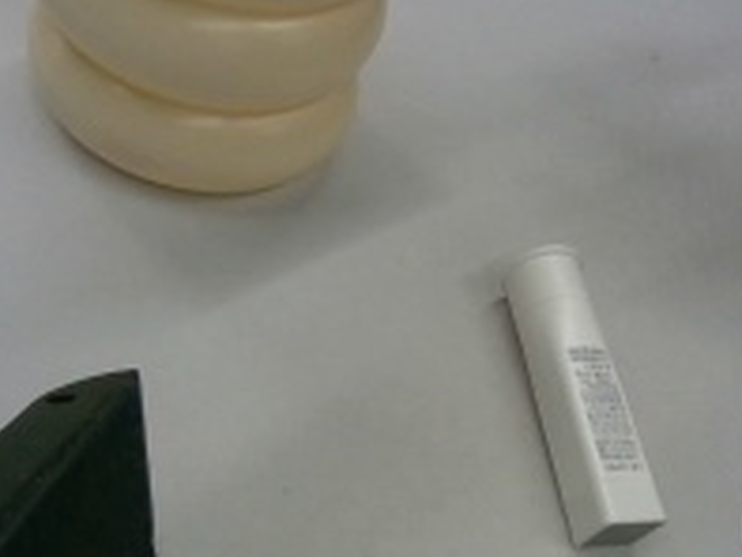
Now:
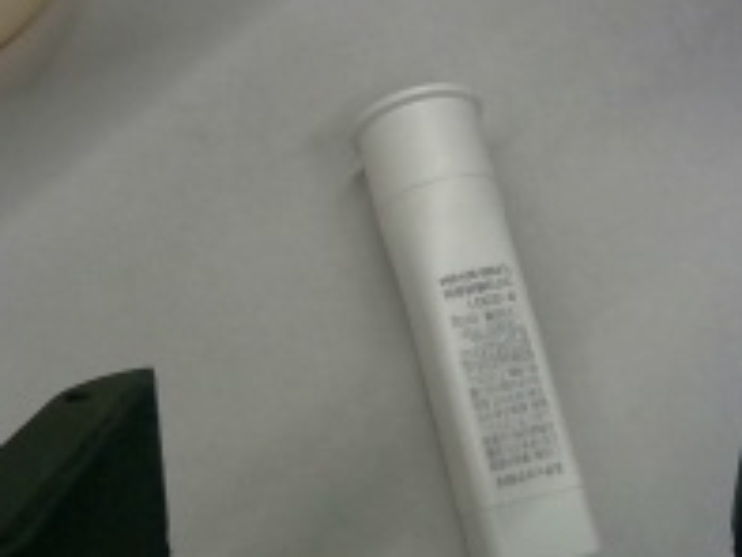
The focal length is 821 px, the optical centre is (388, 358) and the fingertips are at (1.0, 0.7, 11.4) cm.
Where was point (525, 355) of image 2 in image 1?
[617, 400]
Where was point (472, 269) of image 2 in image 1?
[587, 347]
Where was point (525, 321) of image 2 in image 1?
[616, 382]
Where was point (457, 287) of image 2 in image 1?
[578, 356]
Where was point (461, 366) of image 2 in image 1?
[581, 399]
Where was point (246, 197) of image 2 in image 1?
[425, 300]
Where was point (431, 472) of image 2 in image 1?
[539, 482]
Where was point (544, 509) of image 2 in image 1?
[632, 488]
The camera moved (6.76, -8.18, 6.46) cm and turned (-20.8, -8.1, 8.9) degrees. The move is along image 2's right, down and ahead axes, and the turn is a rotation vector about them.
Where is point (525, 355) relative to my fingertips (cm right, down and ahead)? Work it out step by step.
Same point in image 1: (617, 400)
Lens distortion: small
With the camera's turn undone = (617, 400) rotated by (20.8, 8.1, -8.9) degrees = (746, 37)
Parallax in y = 37 - 355 = -318 px
Pixels from centre = 37 - 358 = -321 px
Depth = (focal length * move down - pixels from centre * move ahead) / parallax = (821 * (-8.18) - (-321) * 6.46) / (-318) = (-6715.78 - (-2073.66)) / (-318) = -4642.12 / (-318) = 14.6 cm
Right of the camera = (x - centre x) * depth / focal length = (525 - 388) * 14.6 / 821 = 2.4 cm
Down from the camera = (y - centre y) * depth / focal length = (355 - 358) * 14.6 / 821 = -0.1 cm
From the fingertips = (right, down, depth) - fingertips = (2.4, -0.1, 14.6) - (1.0, 0.7, 11.4) = (1.4, -0.8, 3.2) cm
Would closing now pinch that exact spot? no
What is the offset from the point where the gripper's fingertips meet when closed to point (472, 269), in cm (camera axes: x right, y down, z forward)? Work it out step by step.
Same point in image 1: (587, 347)
Lens distortion: small
With the camera's turn undone = (587, 347) rotated by (20.8, 8.1, -8.9) degrees = (709, -21)
Parallax in y = -21 - 269 = -290 px
Pixels from centre = -21 - 358 = -379 px
Depth = (focal length * move down - pixels from centre * move ahead) / parallax = (821 * (-8.18) - (-379) * 6.46) / (-290) = (-6715.78 - (-2448.34)) / (-290) = -4267.44 / (-290) = 14.7 cm
Right of the camera = (x - centre x) * depth / focal length = (472 - 388) * 14.7 / 821 = 1.5 cm
Down from the camera = (y - centre y) * depth / focal length = (269 - 358) * 14.7 / 821 = -1.6 cm
From the fingertips = (right, down, depth) - fingertips = (1.5, -1.6, 14.7) - (1.0, 0.7, 11.4) = (0.5, -2.3, 3.3) cm
Would closing now pinch that exact spot? no
